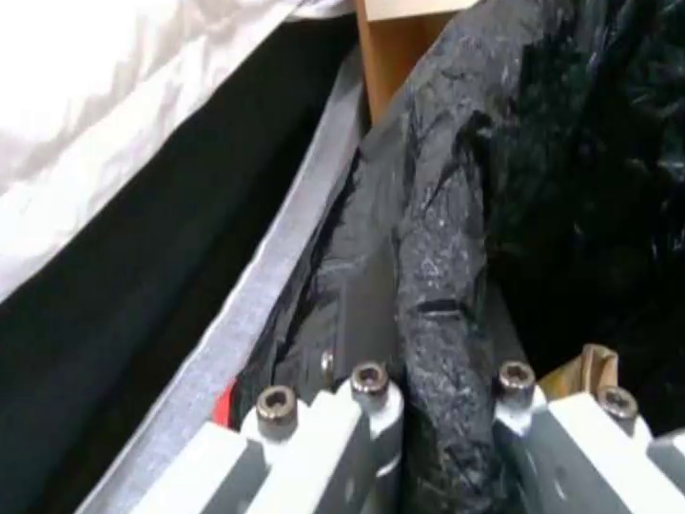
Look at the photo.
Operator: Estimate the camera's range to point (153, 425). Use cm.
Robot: That's 37.9 cm.
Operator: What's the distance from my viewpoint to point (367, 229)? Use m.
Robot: Depth: 0.125 m.
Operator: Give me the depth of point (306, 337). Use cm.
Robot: Maybe 11.8 cm.
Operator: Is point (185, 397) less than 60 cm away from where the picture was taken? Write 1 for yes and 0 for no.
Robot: 1
